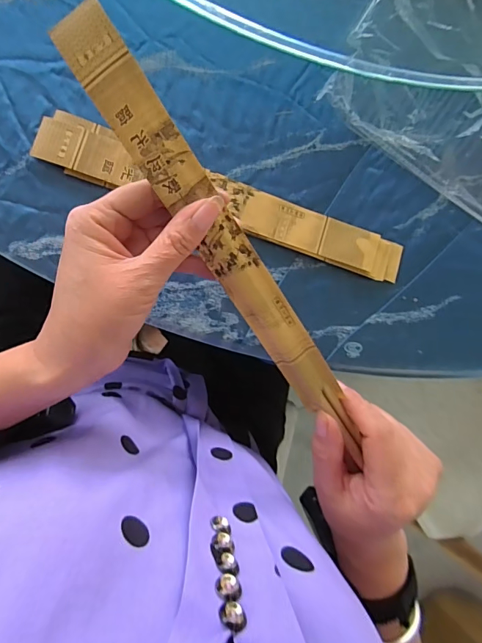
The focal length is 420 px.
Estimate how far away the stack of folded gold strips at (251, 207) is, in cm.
31.5
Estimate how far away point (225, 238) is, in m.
0.234
